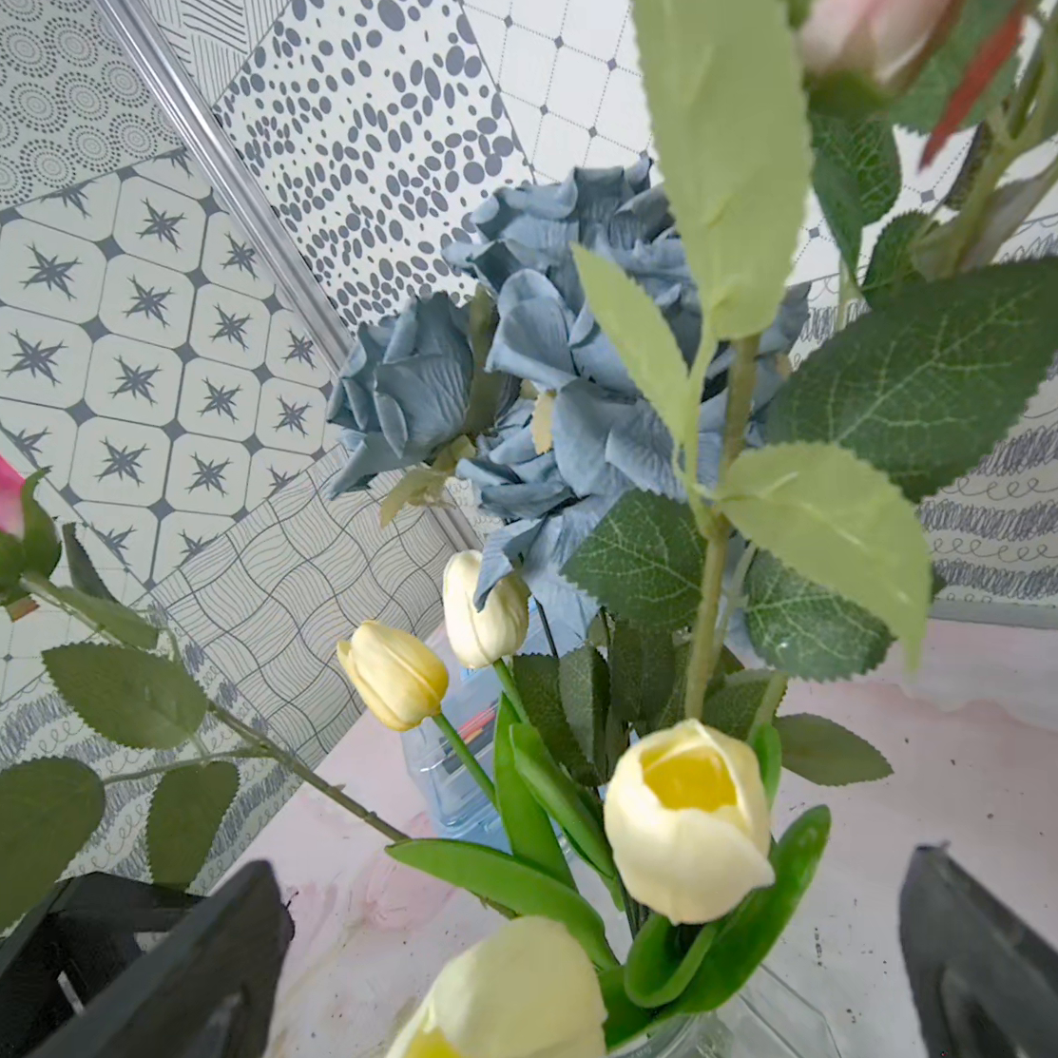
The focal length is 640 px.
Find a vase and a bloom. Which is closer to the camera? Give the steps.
Vase: pixel (752, 1055), depth ~ 34.0 cm
Bloom: pixel (498, 1044), depth ~ 10.9 cm
Compare the depths: 10.9 < 34.0
Closer to the camera: bloom
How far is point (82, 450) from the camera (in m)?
0.633
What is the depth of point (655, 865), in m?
0.118
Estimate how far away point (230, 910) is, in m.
0.083
